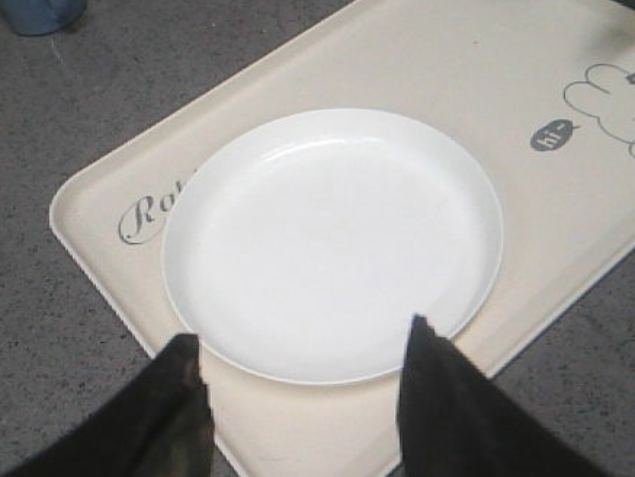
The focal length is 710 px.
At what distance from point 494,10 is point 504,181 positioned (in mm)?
160

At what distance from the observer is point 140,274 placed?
40.5cm

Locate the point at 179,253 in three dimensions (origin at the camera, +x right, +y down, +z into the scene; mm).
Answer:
(-77, 8, 396)

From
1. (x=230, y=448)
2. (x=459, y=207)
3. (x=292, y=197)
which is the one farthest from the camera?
(x=292, y=197)

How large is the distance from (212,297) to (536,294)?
0.555ft

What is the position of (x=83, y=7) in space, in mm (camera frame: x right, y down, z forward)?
(-189, -186, 572)

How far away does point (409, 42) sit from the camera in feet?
1.634

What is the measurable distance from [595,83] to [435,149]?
119 millimetres

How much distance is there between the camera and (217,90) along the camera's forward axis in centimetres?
47.9

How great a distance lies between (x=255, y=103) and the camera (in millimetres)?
480

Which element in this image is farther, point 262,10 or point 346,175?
point 262,10

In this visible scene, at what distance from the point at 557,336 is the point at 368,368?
0.305 ft

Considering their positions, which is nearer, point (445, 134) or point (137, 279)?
point (137, 279)

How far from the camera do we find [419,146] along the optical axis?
0.420 meters

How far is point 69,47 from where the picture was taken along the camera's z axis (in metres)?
0.552

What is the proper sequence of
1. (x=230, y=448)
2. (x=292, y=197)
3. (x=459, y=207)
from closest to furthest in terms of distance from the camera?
(x=230, y=448), (x=459, y=207), (x=292, y=197)

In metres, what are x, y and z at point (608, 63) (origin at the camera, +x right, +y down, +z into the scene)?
(0.186, -0.112, 0.458)

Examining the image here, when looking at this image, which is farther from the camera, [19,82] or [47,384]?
[19,82]

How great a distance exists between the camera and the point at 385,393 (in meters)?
0.343

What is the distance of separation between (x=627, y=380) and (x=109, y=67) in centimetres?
40.5

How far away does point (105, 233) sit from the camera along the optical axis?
427mm

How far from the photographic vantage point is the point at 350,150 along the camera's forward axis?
1.430 feet

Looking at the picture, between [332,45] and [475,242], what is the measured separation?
203 millimetres
